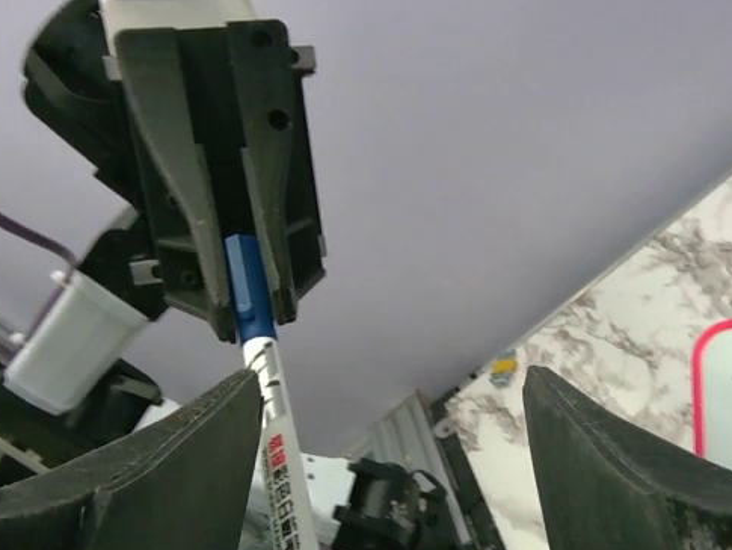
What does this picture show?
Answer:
A robot gripper holds a white marker with a blue end, seen past the dark fingers of another gripper, with a marble-patterned surface to the right.
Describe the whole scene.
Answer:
A robot arm with black gripper fingers holds a white marker with a blue end and red and black printing. Two dark gripper fingers reach in from the bottom corners, and a plain greyish-purple wall fills much of the background. On the right is a white surface with a grey and brown marble pattern, with part of a pink-red-edged object on it.
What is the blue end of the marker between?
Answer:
It is between the black fingers of a robot gripper.
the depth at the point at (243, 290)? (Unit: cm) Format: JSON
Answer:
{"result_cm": 17.8}
